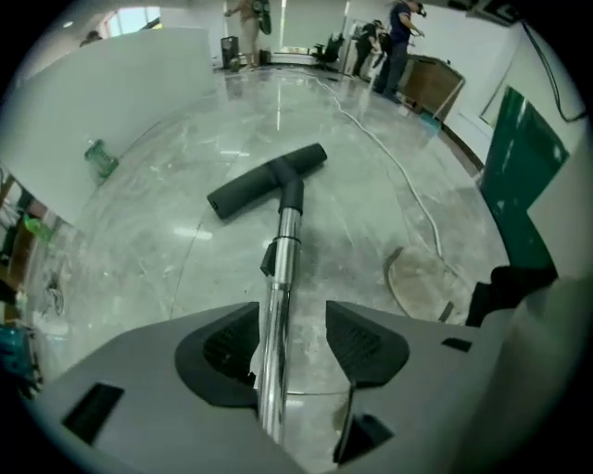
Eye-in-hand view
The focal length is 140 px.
Does the grey marble floor seen at (168, 260) lie beyond 10 centimeters of the camera?
Yep

The spot at pixel (323, 189) farther than the spot at pixel (357, 299) by? Report lengths in cm. Number only.
9.0

Which sits further from the lens, the spot at pixel (294, 314) or the spot at pixel (384, 251)?
spot at pixel (384, 251)

Estimate depth: the wand seen at (288, 260). Report lengths in cm. Number only.
16.8

Estimate depth: the spot at pixel (223, 285). Report lengths in cm. Number only.
18.5

closest to cam between the spot at pixel (182, 136) and the spot at pixel (195, 222)?
spot at pixel (195, 222)

Let me check the distance from the wand seen at (288, 260) to the spot at pixel (195, 222). Report lengths in cm. Number only.
19.0

Length of the straight line joining the spot at pixel (384, 251) and the grey marble floor seen at (168, 260)? Report lengths in cm. Number only.
37.9

